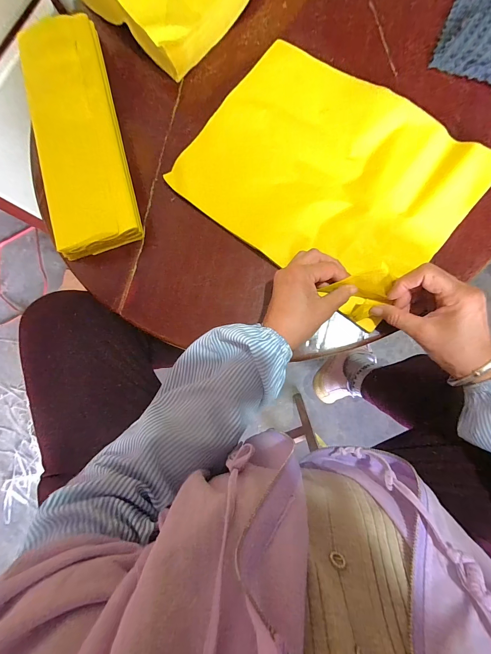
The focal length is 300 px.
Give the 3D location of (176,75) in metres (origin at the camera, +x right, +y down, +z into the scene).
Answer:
(-0.104, -0.379, 0.445)

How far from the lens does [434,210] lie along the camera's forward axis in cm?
37.1

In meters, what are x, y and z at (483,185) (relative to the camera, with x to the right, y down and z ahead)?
(0.301, -0.179, 0.373)

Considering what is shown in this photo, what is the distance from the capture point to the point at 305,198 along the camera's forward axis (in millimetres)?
397

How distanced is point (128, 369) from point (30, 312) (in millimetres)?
153

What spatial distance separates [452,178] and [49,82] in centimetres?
56.4

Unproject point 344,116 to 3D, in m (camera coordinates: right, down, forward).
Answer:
(0.132, -0.281, 0.394)

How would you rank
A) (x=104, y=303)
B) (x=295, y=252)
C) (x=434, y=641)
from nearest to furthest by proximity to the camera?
1. (x=434, y=641)
2. (x=295, y=252)
3. (x=104, y=303)

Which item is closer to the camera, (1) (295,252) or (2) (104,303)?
(1) (295,252)

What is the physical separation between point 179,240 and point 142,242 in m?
0.055

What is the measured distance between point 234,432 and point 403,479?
0.149m

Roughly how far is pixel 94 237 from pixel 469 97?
53.8 centimetres

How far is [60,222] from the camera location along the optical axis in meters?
0.397

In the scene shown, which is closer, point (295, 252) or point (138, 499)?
point (138, 499)

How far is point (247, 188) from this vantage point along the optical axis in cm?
40.5

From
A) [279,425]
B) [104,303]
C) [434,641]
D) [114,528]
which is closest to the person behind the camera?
[434,641]

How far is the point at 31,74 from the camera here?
426mm

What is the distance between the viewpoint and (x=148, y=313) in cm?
41.8

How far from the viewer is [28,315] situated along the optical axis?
0.395 metres

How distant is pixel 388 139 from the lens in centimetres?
38.1

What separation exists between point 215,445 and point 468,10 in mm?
645

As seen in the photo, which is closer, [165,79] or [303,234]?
[303,234]

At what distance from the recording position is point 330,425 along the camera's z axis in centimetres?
86.0
